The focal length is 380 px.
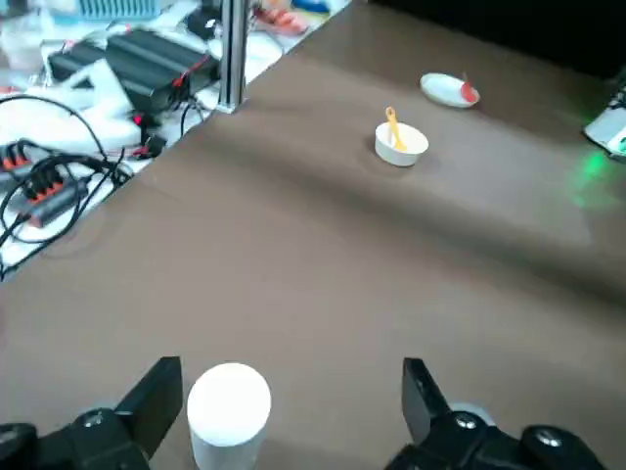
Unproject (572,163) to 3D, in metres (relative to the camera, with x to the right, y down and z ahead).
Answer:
(0.692, -0.208, 1.010)

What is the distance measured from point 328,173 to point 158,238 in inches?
13.89

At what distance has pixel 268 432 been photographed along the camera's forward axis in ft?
1.394

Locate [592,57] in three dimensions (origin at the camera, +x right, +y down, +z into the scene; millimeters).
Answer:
(1151, -760, 1562)

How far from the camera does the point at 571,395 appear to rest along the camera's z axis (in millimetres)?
530

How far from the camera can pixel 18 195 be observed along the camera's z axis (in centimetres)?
54.9

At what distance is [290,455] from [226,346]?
15.1cm

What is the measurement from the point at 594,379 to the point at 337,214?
469 mm

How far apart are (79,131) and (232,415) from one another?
56.0 centimetres

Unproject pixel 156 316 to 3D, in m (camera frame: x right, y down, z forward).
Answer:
(-0.206, 0.100, 0.494)

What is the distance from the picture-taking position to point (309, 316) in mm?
537

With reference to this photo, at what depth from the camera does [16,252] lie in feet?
1.701

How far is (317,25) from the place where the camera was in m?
1.353

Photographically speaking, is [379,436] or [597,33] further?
[597,33]

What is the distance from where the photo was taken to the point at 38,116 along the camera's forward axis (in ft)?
1.966

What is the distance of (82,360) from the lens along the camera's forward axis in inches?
17.29

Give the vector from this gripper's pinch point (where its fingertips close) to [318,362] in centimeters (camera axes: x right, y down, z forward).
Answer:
(1.3, 10.8, 33.6)

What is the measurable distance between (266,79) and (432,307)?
74.0 cm

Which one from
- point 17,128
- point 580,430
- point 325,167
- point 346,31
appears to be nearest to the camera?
point 580,430

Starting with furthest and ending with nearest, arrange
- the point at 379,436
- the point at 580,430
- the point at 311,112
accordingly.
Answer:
the point at 311,112
the point at 580,430
the point at 379,436

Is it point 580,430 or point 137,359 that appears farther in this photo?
point 580,430

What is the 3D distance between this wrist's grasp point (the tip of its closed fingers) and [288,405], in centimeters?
32.8

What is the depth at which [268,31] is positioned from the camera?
4.030ft

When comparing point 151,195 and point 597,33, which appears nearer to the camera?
point 151,195

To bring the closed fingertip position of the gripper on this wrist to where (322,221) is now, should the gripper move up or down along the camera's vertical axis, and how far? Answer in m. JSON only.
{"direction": "up", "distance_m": 0.084}

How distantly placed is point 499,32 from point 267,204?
4.972ft

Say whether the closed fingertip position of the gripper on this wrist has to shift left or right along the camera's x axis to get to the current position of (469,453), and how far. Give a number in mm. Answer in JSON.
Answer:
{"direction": "right", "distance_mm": 42}
